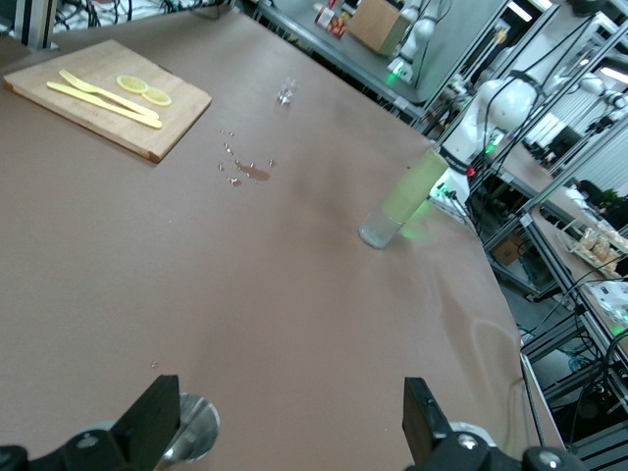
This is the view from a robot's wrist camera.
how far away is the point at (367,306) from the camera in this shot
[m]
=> 0.671 meters
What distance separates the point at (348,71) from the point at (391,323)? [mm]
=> 1944 millimeters
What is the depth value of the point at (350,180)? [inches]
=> 40.3 inches
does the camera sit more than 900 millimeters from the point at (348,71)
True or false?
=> true
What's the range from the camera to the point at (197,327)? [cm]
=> 46.2 centimeters
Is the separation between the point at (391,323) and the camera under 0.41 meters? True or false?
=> false
